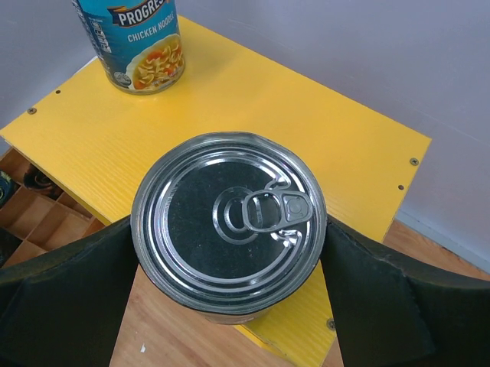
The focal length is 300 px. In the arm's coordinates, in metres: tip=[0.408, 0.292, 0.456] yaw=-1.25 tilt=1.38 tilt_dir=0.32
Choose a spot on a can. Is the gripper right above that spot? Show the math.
Can: at (228, 212)
Spot straight below the gripper: (229, 220)
Error right in the picture: about 0.000 m
Error up in the picture: about -0.006 m, ignoring height (the point only appears above the landing spot because of the viewpoint)
Picture right, in the arm's axes = (cos(yaw), sin(yaw)) = (cos(-1.25), sin(-1.25)) = (0.315, -0.949)
Picture up, in the arm's axes = (-sin(yaw), cos(yaw)) = (0.949, 0.315)
Move = error right * picture right + error up * picture up = 0.000 * (0.315, -0.949) + (-0.006) * (0.949, 0.315) = (-0.006, -0.002) m
Target = tip + move = (0.408, 0.292) + (-0.006, -0.002) = (0.402, 0.290) m
Length of the move = sqrt((-0.006)^2 + (-0.002)^2) = 0.006 m
Lined up (within 0.02 m)? 0.006 < 0.02, so yes
